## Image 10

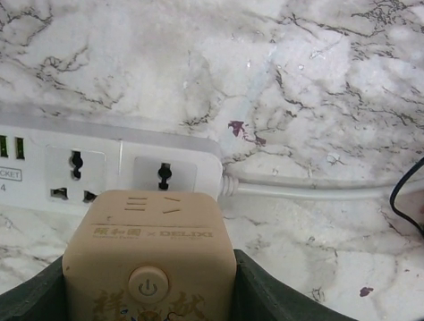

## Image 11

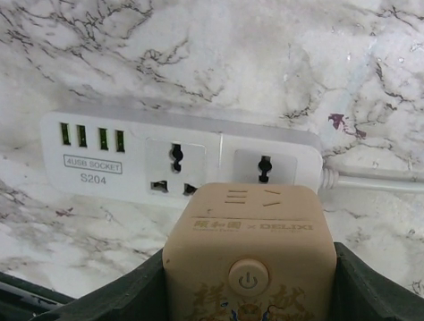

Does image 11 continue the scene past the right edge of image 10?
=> no
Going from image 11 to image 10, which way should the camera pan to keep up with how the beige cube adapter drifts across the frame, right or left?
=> left
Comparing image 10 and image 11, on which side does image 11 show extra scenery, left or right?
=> left
